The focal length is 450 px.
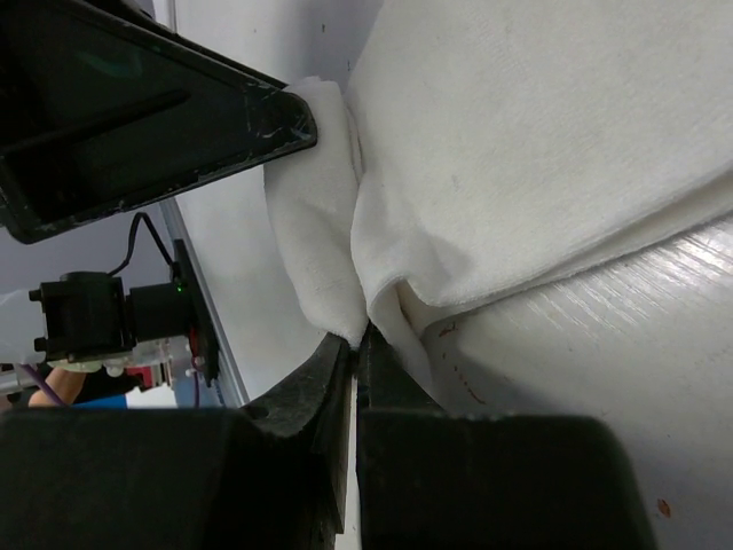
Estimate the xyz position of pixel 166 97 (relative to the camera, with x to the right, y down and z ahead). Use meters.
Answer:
(-0.059, -0.050, 0.127)

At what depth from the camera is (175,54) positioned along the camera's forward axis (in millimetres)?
124

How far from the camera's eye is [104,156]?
0.425 feet

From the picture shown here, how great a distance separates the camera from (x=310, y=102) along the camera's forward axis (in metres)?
0.141

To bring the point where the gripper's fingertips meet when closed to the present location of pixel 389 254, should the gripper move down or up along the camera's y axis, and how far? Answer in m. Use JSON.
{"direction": "up", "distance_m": 0.023}

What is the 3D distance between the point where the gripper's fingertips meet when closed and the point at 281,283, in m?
0.111

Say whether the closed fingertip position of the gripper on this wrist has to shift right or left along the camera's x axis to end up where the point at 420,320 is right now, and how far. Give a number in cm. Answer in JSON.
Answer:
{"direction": "right", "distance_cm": 1.8}

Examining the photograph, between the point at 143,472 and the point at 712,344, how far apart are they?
3.07 inches

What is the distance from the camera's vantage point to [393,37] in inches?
5.09

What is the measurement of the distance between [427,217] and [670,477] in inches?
3.06

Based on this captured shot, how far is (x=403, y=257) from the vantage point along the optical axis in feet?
0.398

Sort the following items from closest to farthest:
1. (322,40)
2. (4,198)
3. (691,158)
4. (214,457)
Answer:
(214,457) → (691,158) → (4,198) → (322,40)

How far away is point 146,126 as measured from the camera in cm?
12.9

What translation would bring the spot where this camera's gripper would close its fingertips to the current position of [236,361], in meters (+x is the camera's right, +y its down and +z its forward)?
(-0.114, 0.057, 0.235)

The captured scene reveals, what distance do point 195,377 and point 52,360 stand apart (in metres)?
0.194

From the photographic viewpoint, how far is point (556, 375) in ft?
0.313

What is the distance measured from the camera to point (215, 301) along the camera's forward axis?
435 mm

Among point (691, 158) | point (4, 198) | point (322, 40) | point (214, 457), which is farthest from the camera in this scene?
point (322, 40)

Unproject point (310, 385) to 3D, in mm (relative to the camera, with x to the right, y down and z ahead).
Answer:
(-13, 22, 89)

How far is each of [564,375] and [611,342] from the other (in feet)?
0.046

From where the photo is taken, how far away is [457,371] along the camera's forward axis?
0.408 feet

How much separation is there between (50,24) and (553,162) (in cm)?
13.3

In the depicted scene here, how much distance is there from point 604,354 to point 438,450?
65 mm

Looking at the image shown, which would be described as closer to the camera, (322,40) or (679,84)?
(679,84)

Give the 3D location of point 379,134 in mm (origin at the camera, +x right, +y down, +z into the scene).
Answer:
(1, -43, 140)

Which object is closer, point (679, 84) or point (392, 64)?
point (679, 84)

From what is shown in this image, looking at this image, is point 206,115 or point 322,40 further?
point 322,40
